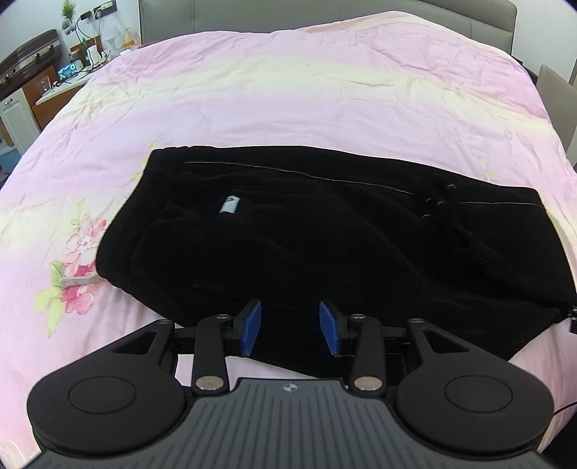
<question>whether the pink bedspread seen at x=325, y=90 is farther from the viewer than the spot at x=301, y=256</question>
<answer>yep</answer>
<question>Find the difference in distance from the camera, the spot at x=205, y=99 versus the spot at x=440, y=347.</question>
<answer>391 millimeters</answer>
<question>What distance is the spot at x=338, y=52 from the camera at?</question>
<answer>641 millimeters</answer>
<question>Less than 100 millimeters between the lens and the spot at x=363, y=289?</question>
<answer>nope</answer>
<question>the spot at x=394, y=297 further than 600 millimeters from cam</question>
<answer>nope</answer>
<question>I'm wondering how far the spot at x=363, y=289 is from the pink bedspread seen at x=325, y=90.</question>
<answer>441 millimeters</answer>
